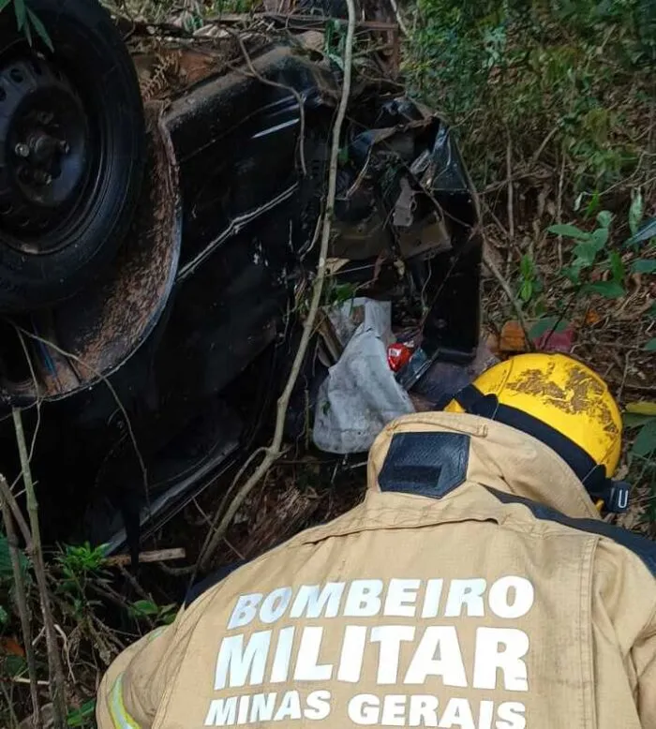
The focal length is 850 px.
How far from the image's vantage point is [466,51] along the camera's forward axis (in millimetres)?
3883

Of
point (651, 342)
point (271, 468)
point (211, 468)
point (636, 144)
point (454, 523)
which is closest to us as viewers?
point (454, 523)

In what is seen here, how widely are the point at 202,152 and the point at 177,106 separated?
13cm

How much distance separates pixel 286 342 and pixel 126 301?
666 mm

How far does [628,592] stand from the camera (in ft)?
4.02

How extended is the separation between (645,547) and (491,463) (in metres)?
0.30

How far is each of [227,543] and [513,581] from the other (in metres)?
1.80

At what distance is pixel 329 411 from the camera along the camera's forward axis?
9.85 ft

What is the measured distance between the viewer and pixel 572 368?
2.06 metres

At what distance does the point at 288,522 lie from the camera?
3.10 metres

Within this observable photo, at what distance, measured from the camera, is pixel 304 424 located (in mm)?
3035

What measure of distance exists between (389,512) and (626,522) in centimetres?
189

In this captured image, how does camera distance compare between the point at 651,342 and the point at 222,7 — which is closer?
the point at 651,342

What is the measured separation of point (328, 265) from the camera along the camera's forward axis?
2820 millimetres

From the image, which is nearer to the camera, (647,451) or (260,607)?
(260,607)

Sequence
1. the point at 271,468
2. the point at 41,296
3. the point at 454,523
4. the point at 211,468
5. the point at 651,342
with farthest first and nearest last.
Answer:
the point at 271,468
the point at 211,468
the point at 651,342
the point at 41,296
the point at 454,523

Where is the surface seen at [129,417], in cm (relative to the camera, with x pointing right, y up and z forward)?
(-50, -13, 213)

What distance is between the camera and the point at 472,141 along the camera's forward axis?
423cm

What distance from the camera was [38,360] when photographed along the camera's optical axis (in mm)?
2025

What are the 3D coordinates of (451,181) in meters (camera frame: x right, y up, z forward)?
(0.43, 0.64, 2.96)

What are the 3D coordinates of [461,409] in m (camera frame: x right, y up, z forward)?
(0.31, -0.10, 1.98)

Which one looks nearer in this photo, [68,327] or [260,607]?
[260,607]

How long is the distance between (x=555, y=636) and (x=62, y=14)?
4.91 feet
